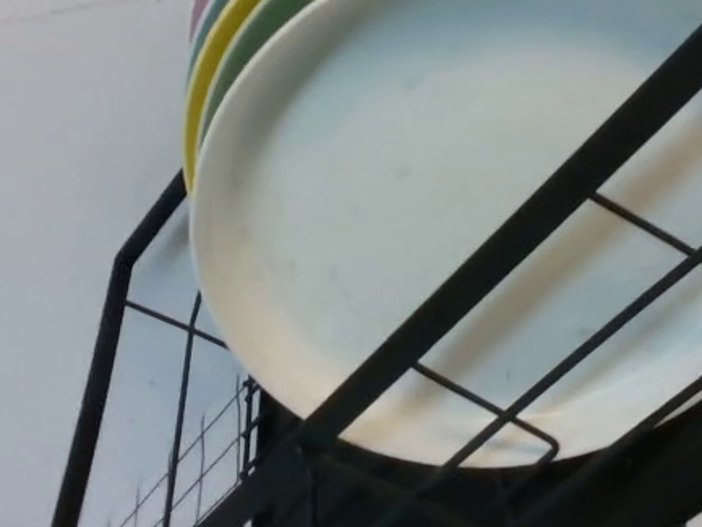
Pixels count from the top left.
Depth of the plate at <422, 182> from the viewer? Use a full sentence. Answer: In camera coordinates, the plate at <422, 182> has a depth of 28 centimeters.
Looking at this photo, what's the depth of point <691, 466>? Use a full sentence. Answer: Looking through the camera, point <691, 466> is about 29 centimeters away.
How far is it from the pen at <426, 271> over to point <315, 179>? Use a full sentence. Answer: There isn't a pen in this view.
